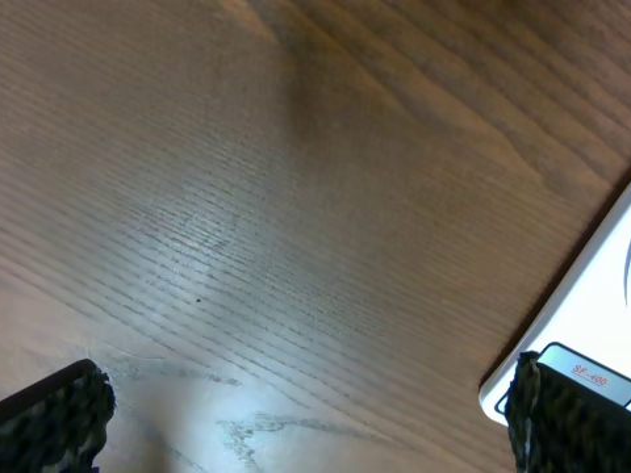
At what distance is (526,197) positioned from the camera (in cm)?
23.4

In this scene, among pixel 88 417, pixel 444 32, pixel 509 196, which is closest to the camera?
pixel 88 417

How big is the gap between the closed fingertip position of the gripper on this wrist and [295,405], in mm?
178

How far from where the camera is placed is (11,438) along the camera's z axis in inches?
2.73

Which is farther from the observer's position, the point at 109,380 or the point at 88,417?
the point at 109,380

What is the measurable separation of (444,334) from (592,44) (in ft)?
0.56

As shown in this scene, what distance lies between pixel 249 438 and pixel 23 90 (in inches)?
9.11

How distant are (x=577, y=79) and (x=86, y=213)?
268 millimetres

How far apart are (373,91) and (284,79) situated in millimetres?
46

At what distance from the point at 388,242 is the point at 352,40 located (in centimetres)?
10.6

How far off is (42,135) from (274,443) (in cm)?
21.9

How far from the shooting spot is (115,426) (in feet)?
0.84

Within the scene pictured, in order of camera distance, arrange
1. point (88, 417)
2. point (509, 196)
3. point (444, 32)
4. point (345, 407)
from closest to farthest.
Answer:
point (88, 417), point (444, 32), point (509, 196), point (345, 407)

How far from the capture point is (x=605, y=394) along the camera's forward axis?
9.47 inches

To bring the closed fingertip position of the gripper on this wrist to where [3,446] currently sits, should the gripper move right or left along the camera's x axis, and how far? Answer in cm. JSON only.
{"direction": "left", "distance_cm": 4.8}

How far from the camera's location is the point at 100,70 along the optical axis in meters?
0.21

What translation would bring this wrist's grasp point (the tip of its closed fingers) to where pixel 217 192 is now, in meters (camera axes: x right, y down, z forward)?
(-0.050, -0.057, 0.132)

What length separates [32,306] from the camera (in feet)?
0.78

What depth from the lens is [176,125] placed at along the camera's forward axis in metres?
0.22

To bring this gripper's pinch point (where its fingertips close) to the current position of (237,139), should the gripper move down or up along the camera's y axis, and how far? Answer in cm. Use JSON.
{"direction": "up", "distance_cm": 8.4}

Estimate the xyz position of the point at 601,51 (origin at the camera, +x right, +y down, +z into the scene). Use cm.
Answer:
(14.7, -9.5, 21.8)

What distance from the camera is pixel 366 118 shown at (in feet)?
0.73

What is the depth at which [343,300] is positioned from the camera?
0.24 metres

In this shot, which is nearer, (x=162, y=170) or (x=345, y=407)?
(x=162, y=170)

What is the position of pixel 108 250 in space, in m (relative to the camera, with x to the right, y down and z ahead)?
(-0.113, 0.008, 0.232)

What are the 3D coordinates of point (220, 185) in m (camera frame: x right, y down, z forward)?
(-0.051, -0.027, 0.226)

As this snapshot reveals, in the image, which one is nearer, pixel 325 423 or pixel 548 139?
pixel 548 139
